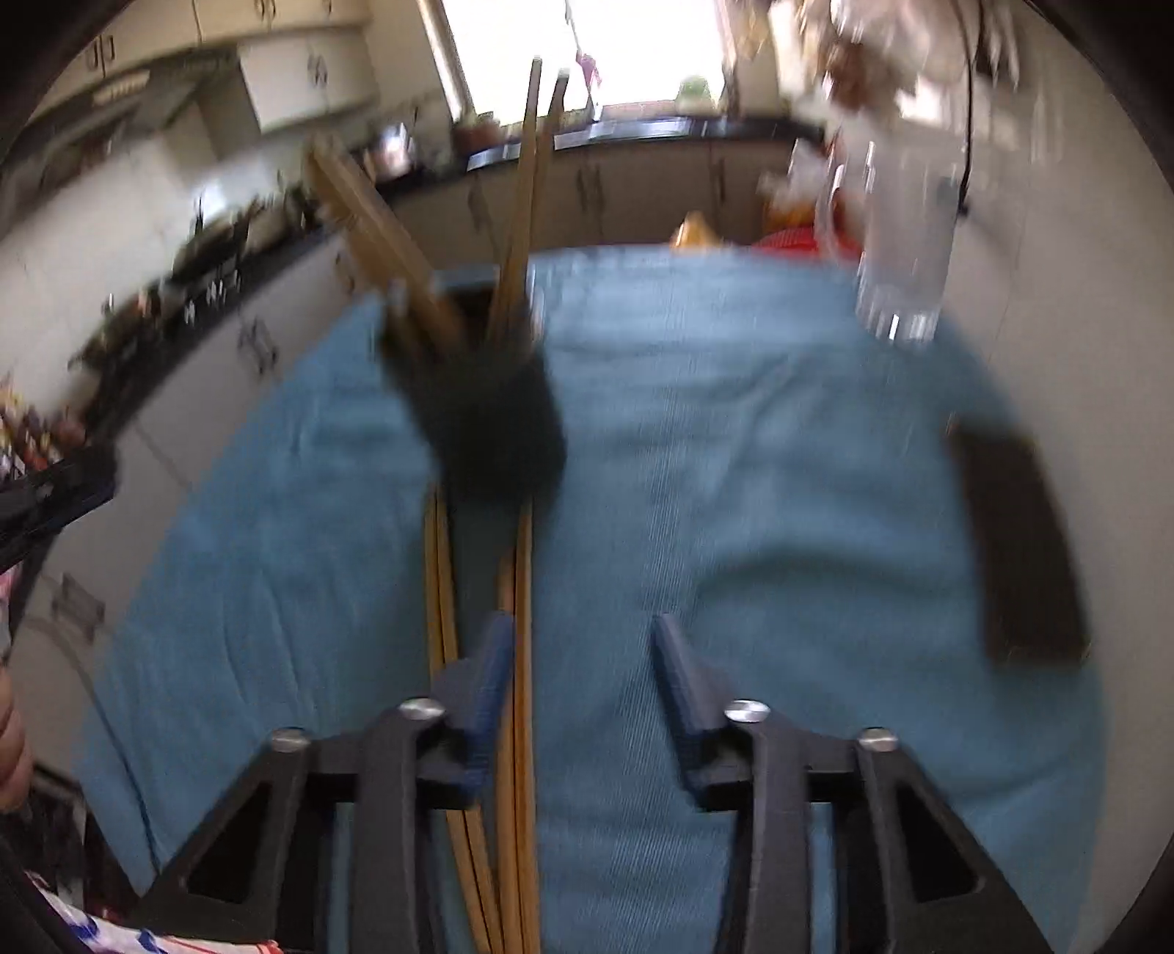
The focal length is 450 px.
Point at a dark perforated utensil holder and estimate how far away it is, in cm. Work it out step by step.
Pixel: (483, 405)
Opposite edges: (407, 401), (547, 374)
Size in pixels = √((547 - 407)² + (401 - 374)²) = 143 px
True size ≈ 6.5 cm
Distance = focal length × true size / size in pixels = 450 × 6.5 / 143 = 20.5 cm
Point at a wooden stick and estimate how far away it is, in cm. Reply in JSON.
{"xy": [511, 282], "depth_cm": 19.0}
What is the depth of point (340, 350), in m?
0.442
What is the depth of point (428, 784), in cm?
6.3
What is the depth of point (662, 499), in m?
0.228
